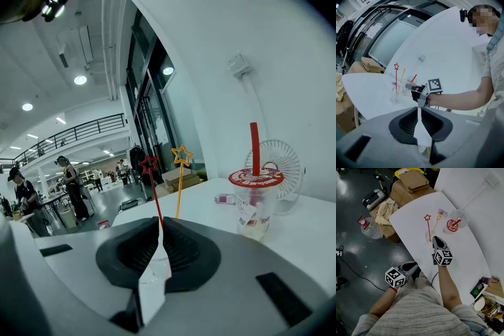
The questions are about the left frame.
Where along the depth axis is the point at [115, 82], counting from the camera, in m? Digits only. 3.07
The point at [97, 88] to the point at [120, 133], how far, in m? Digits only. 2.55
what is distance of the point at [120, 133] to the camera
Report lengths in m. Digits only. 4.09
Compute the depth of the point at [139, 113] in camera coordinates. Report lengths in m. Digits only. 2.74
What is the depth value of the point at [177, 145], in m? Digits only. 1.56
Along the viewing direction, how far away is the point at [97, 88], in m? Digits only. 3.16
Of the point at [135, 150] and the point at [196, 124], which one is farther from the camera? point at [135, 150]
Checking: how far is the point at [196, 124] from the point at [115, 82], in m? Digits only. 4.77
